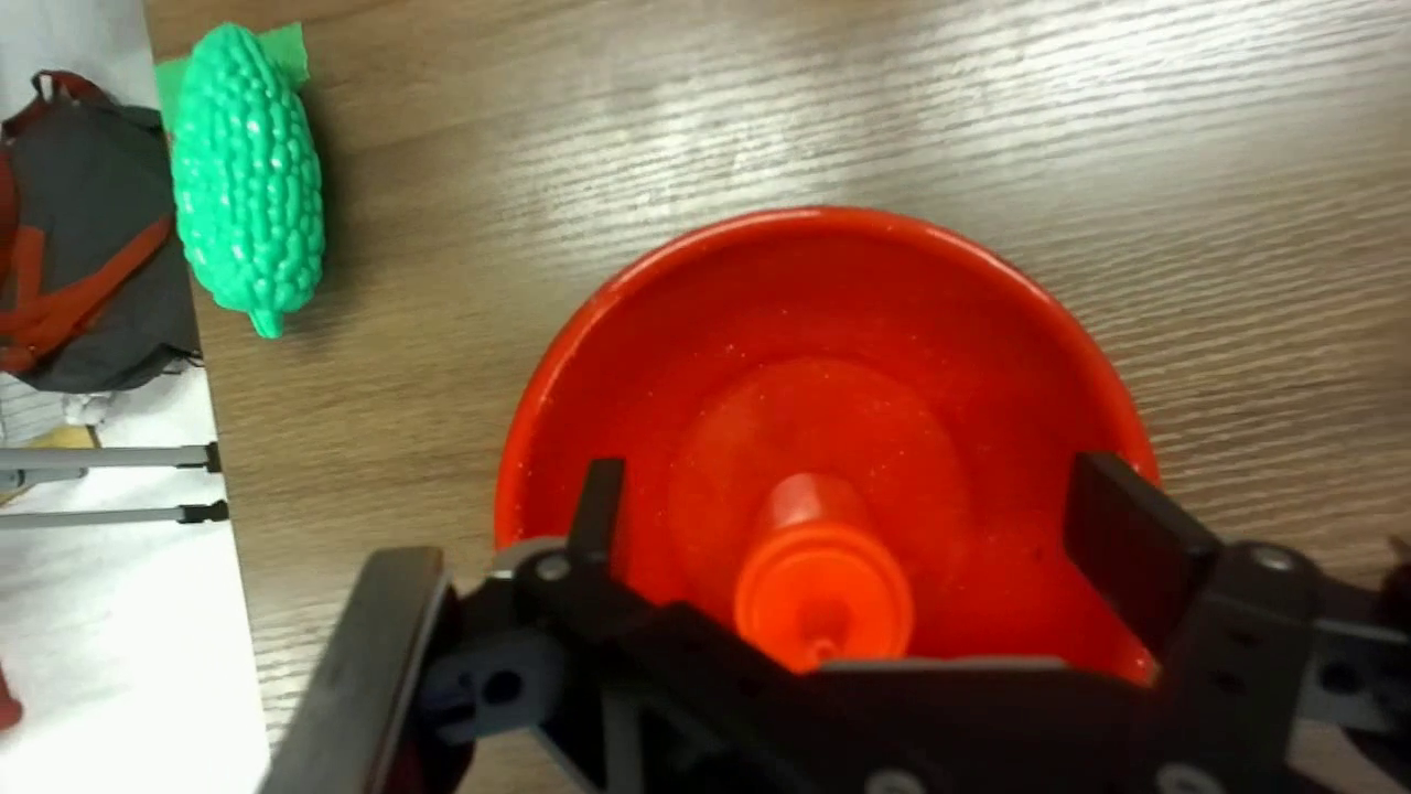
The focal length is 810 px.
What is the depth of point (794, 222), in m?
0.195
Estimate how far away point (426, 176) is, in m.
0.273
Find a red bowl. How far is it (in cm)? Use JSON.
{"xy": [820, 340], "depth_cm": 24.2}
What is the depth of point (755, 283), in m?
0.218
